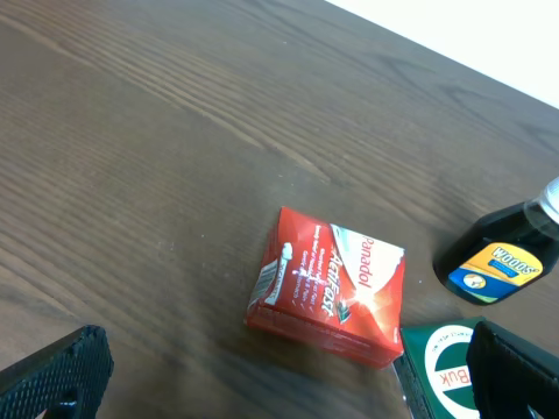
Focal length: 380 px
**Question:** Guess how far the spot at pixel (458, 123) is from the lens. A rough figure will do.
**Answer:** 429 mm

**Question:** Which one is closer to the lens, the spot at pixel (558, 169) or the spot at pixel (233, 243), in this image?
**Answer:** the spot at pixel (233, 243)

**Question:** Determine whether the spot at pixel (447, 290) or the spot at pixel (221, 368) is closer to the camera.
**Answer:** the spot at pixel (221, 368)

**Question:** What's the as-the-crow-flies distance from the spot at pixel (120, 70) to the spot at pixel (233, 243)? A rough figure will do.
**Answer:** 196 mm

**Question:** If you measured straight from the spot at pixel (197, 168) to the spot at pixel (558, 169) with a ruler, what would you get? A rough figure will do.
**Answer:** 406 mm

